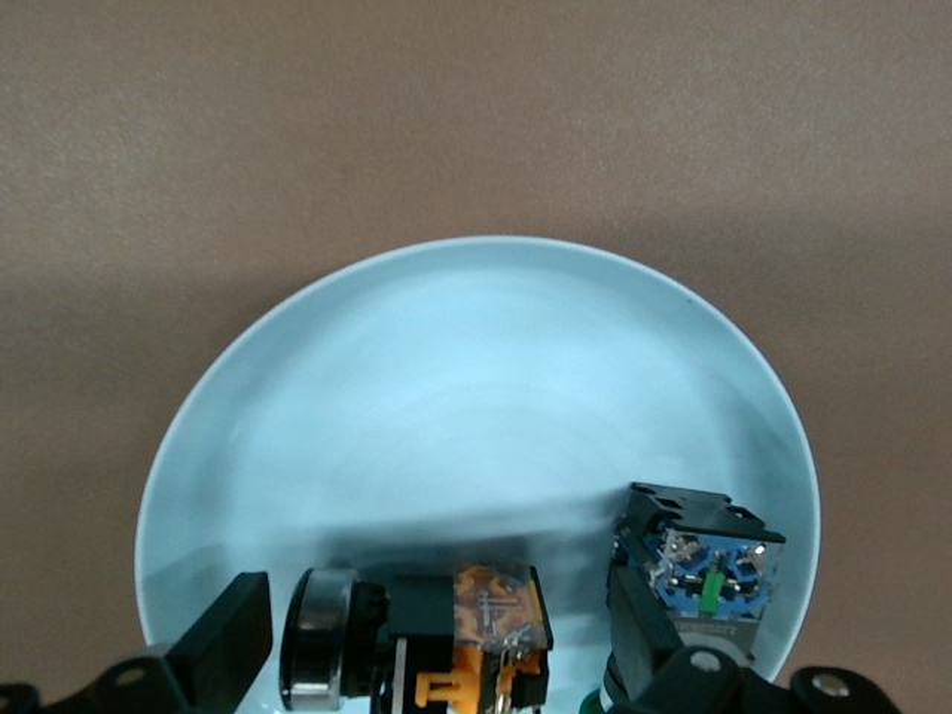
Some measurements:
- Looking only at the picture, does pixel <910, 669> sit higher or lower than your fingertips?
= lower
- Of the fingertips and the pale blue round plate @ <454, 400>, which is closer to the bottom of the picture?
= the fingertips
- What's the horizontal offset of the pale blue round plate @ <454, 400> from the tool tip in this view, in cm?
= right by 0.3
